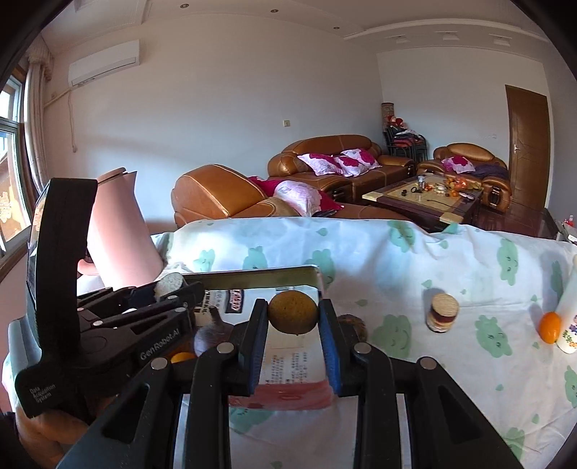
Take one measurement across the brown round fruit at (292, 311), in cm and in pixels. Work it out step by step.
Physical span ≈ 2.4 cm
Endpoints: (290, 333), (295, 290)
Span in pixels = √((295 - 290)² + (333 - 290)²) = 43 px
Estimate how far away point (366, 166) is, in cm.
263.6
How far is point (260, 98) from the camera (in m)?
2.25
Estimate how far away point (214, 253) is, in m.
0.35
